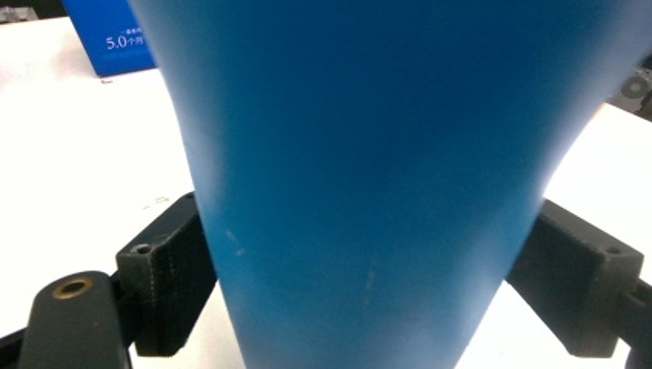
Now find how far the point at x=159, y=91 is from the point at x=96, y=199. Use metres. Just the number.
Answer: 0.140
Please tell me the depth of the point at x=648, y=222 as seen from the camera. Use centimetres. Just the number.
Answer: 20.7
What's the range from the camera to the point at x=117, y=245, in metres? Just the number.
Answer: 0.184
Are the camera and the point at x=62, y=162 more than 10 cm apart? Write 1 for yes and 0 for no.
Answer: 1
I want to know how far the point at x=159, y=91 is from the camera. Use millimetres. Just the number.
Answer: 310
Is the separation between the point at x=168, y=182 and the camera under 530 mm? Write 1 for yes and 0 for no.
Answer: 1
